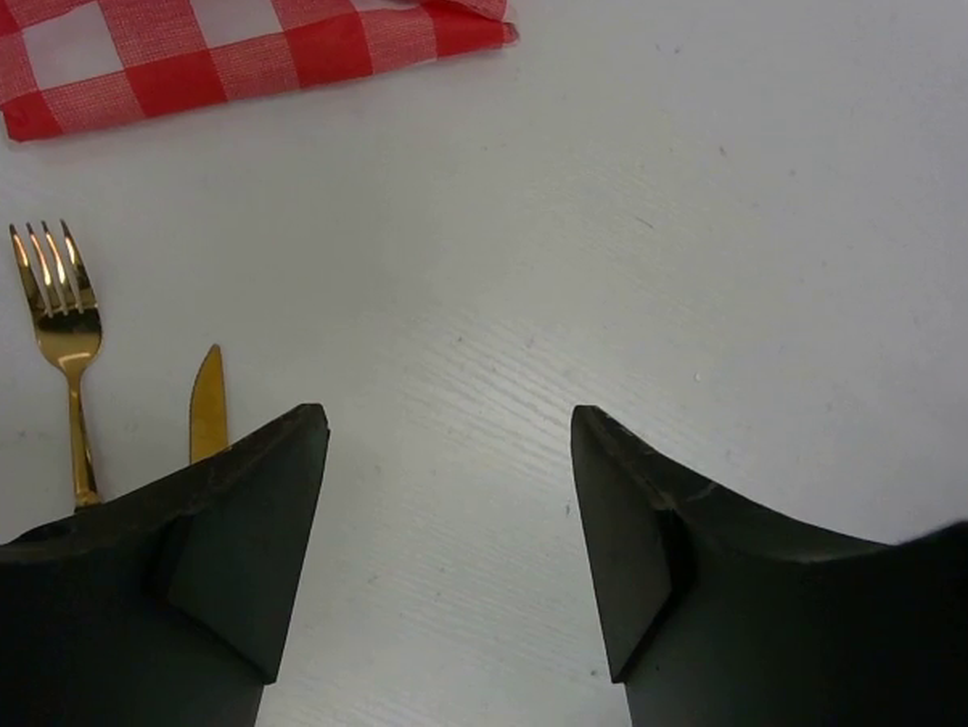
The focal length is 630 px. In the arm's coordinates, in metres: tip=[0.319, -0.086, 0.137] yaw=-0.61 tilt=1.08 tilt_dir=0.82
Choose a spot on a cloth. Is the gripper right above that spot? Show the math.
Cloth: at (237, 20)
Where the gripper would land: (395, 437)
Offset right in the image ~ -0.072 m
Offset up in the image ~ 0.168 m
Image right, in the arm's axes = (cos(yaw), sin(yaw)) = (cos(-0.61), sin(-0.61)) = (0.820, -0.573)
Image up, in the arm's axes = (-sin(yaw), cos(yaw)) = (0.573, 0.820)
Move = offset right * image right + offset up * image up = -0.072 * (0.820, -0.573) + 0.168 * (0.573, 0.820) = (0.037, 0.179) m
New position = tip + move = (0.319, -0.086) + (0.037, 0.179) = (0.356, 0.093) m
Distance to move = sqrt(0.037**2 + 0.179**2) = 0.183 m
Lined up (within 0.02 m)? 0.183 >= 0.02, so no
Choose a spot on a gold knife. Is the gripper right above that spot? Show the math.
Gold knife: at (206, 406)
Where the gripper would land: (395, 437)
Offset right in the image ~ -0.078 m
Offset up in the image ~ 0.012 m
Image right, in the arm's axes = (cos(yaw), sin(yaw)) = (cos(-0.61), sin(-0.61)) = (0.820, -0.573)
Image up, in the arm's axes = (-sin(yaw), cos(yaw)) = (0.573, 0.820)
Move = offset right * image right + offset up * image up = -0.078 * (0.820, -0.573) + 0.012 * (0.573, 0.820) = (-0.057, 0.055) m
New position = tip + move = (0.319, -0.086) + (-0.057, 0.055) = (0.262, -0.031) m
Distance to move = sqrt((-0.057)**2 + 0.055**2) = 0.079 m
Lined up (within 0.02 m)? 0.079 >= 0.02, so no
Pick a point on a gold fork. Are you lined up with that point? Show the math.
Gold fork: at (63, 317)
Where the gripper would land: (395, 437)
Offset right in the image ~ -0.132 m
Offset up in the image ~ 0.046 m
Image right, in the arm's axes = (cos(yaw), sin(yaw)) = (cos(-0.61), sin(-0.61)) = (0.820, -0.573)
Image up, in the arm's axes = (-sin(yaw), cos(yaw)) = (0.573, 0.820)
Move = offset right * image right + offset up * image up = -0.132 * (0.820, -0.573) + 0.046 * (0.573, 0.820) = (-0.082, 0.113) m
New position = tip + move = (0.319, -0.086) + (-0.082, 0.113) = (0.237, 0.027) m
Distance to move = sqrt((-0.082)**2 + 0.113**2) = 0.140 m
Lined up (within 0.02 m)? 0.140 >= 0.02, so no
